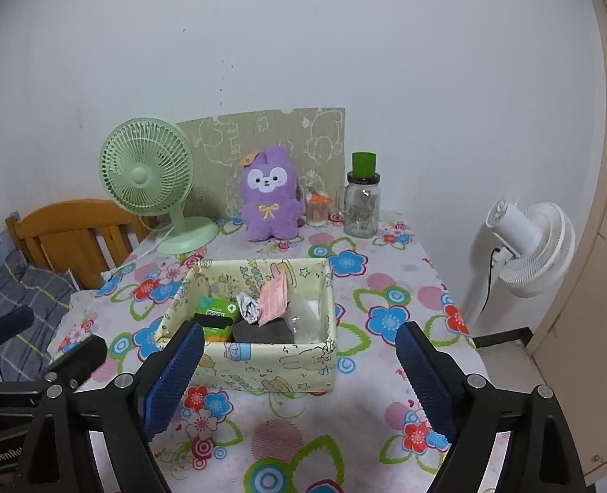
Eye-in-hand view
The distance from the camera to the surface at (320, 383) is 10.9 inches.
The distance between the lens and the surface at (235, 410) is 10.8 inches.
The camera is separated from the surface at (240, 153) by 25.9 inches.
